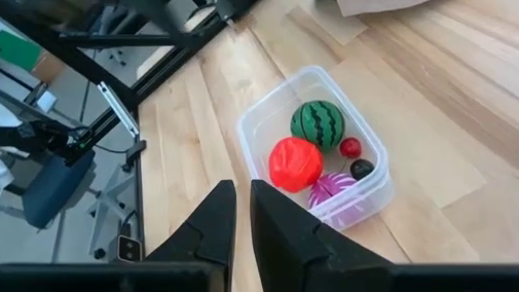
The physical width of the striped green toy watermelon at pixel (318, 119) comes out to 5.8 centimeters.
